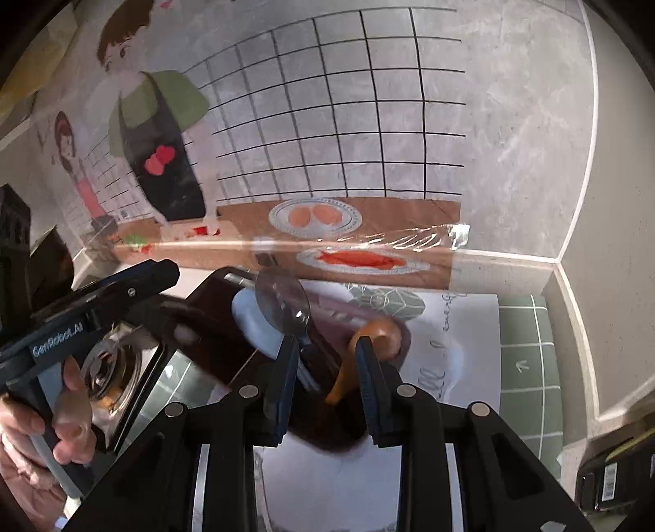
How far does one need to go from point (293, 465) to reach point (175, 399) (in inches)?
6.43

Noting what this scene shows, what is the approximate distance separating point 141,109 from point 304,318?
36.4cm

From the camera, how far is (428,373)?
0.223 metres

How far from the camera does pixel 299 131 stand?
0.713ft

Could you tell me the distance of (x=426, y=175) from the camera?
0.701 feet

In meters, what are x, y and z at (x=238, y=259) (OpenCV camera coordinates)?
(-0.134, -0.029, 0.368)

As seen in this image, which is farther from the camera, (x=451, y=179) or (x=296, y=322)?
(x=451, y=179)

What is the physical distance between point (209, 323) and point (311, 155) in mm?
186

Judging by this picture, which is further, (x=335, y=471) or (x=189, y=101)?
(x=189, y=101)

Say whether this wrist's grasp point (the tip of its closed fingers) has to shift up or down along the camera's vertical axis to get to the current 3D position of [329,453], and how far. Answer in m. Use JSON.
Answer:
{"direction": "down", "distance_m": 0.121}

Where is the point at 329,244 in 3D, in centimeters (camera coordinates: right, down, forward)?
(0.3, -4.0, 30.7)

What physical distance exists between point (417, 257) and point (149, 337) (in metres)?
0.367

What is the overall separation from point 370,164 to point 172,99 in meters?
0.255

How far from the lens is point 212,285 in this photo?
21.9 centimetres

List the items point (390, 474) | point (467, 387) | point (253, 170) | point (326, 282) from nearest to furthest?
1. point (390, 474)
2. point (467, 387)
3. point (253, 170)
4. point (326, 282)

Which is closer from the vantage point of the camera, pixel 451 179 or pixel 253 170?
pixel 451 179

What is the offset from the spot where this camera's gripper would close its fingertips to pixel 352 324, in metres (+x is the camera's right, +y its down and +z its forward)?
(0.016, -0.007, 0.031)

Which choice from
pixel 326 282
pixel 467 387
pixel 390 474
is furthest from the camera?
pixel 326 282

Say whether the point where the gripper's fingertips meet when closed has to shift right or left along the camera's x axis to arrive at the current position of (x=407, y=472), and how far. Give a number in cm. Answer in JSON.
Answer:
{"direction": "right", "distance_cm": 1.9}

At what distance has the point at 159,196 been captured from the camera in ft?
1.106

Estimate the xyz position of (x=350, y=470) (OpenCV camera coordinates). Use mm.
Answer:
(21, 168, 172)

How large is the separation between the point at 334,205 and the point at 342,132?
0.277ft

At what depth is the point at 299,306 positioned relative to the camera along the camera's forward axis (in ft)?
0.558

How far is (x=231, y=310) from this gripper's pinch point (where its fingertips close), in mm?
102

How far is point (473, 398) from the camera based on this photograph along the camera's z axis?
18.9cm

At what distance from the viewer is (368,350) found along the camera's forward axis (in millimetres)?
104

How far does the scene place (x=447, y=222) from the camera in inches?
9.45
